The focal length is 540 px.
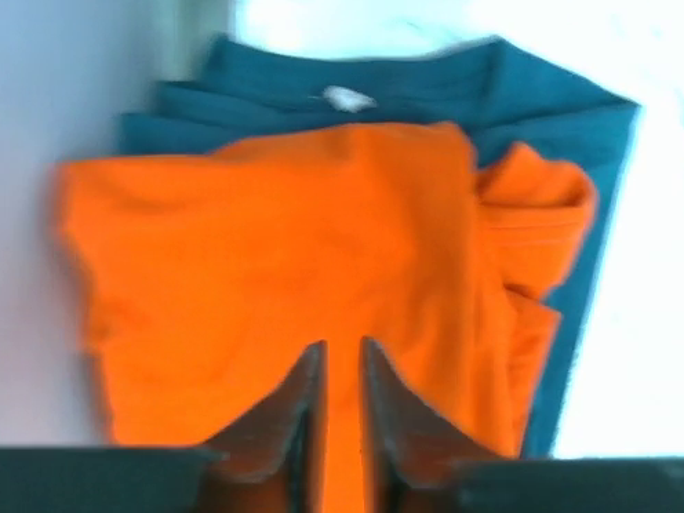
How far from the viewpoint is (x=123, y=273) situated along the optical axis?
0.785ft

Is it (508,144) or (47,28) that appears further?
(508,144)

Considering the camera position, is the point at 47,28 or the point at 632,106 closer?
the point at 47,28

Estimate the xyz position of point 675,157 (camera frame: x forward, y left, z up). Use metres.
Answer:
(0.303, -0.187, 0.055)

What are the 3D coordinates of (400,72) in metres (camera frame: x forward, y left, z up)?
(0.297, -0.032, 0.099)

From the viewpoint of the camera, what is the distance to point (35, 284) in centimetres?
20.8

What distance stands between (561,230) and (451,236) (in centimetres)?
5.3

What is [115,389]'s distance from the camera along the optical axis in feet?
0.800

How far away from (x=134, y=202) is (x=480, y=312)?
16.2cm

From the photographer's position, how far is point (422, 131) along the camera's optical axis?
0.859 feet

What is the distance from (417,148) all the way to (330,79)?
0.255 ft

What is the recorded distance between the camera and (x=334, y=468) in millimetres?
255

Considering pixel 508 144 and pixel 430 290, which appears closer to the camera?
pixel 430 290

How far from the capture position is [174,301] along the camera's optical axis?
0.243 metres

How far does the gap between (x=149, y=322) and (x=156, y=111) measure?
0.131m

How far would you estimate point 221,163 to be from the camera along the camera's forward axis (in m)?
0.243

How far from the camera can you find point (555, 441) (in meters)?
0.291

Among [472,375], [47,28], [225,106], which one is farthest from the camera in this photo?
[225,106]

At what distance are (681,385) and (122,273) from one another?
0.308m

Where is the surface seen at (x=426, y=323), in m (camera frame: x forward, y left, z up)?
(0.243, -0.038, -0.030)

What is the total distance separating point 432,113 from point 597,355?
0.166 metres

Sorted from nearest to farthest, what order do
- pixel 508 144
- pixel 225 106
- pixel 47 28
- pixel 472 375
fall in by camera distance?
1. pixel 47 28
2. pixel 472 375
3. pixel 508 144
4. pixel 225 106

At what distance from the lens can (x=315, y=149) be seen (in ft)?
0.828
